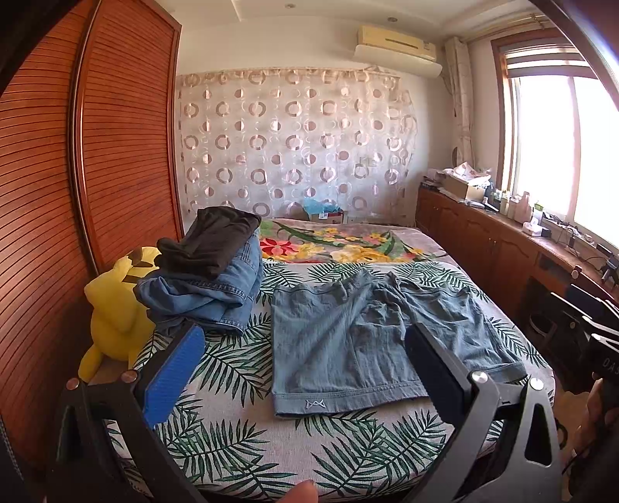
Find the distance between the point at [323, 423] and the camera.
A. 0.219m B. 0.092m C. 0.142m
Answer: A. 0.219m
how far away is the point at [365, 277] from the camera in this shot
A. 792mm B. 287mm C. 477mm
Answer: C. 477mm
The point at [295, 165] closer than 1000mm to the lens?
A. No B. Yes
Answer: A. No
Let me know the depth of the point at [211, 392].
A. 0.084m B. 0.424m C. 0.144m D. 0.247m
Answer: D. 0.247m
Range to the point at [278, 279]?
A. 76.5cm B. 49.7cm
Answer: B. 49.7cm
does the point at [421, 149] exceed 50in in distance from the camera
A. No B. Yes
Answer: B. Yes
